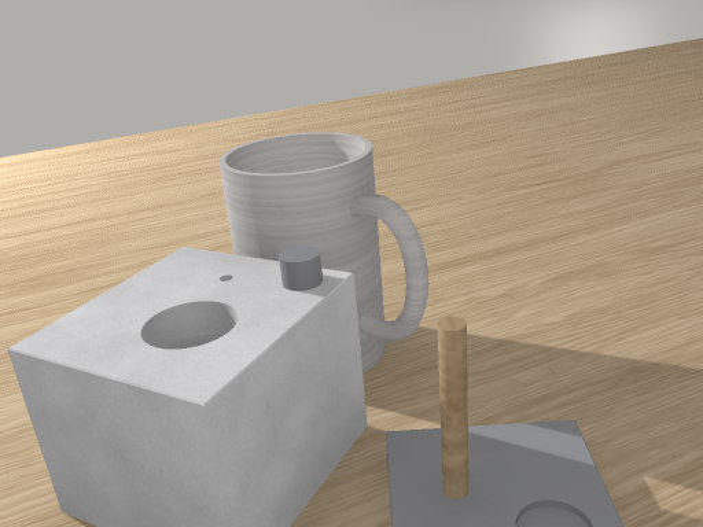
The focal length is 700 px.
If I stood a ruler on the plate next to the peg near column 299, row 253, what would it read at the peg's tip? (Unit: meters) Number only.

0.012

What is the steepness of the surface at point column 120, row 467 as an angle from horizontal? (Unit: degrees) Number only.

90

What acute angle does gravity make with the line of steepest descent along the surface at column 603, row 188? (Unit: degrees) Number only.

90

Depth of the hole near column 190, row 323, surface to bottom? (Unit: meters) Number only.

0.015

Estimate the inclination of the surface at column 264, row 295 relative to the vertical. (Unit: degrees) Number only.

90

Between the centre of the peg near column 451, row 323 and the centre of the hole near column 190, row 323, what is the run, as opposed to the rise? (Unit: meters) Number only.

0.094

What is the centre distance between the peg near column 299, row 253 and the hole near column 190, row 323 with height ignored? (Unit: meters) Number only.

0.048

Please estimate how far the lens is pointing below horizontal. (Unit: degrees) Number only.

25

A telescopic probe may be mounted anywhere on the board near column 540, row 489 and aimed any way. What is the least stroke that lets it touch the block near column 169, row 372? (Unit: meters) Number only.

0.016

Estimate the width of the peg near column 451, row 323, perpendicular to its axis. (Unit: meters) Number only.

0.009

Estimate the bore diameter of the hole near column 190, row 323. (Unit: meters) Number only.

0.035

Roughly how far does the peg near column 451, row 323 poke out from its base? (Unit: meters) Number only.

0.070

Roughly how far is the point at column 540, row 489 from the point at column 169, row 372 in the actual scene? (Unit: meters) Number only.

0.137

